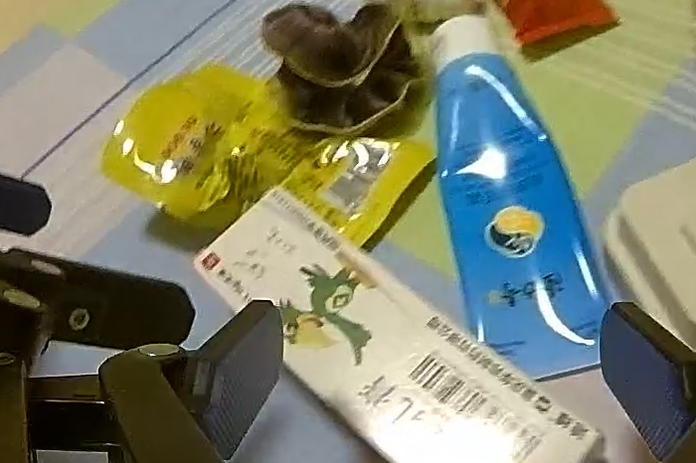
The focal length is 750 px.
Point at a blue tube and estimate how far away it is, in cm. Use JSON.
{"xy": [506, 197], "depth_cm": 24.2}
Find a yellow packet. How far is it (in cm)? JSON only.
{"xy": [213, 156], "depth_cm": 26.4}
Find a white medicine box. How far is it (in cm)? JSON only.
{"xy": [402, 364], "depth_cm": 18.3}
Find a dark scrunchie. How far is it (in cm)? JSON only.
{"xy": [342, 57], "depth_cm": 27.5}
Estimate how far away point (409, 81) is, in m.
0.29
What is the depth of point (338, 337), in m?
0.19
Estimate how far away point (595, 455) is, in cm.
16.6
